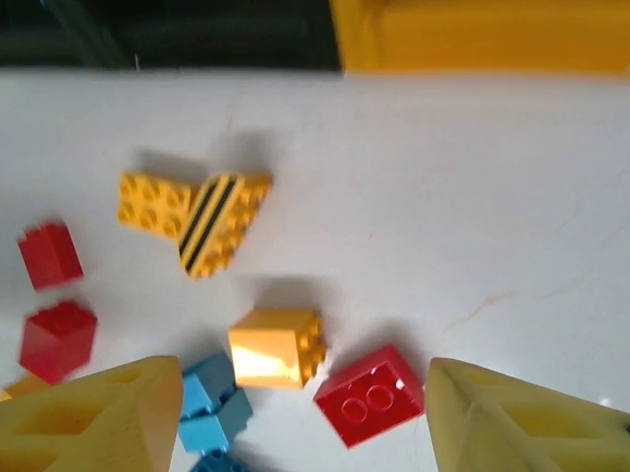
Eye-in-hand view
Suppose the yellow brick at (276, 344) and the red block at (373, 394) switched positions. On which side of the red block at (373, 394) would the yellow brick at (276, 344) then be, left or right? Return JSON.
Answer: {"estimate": "right"}
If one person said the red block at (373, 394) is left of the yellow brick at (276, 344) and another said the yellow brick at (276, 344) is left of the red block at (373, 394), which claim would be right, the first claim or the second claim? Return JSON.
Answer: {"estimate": "the second claim"}
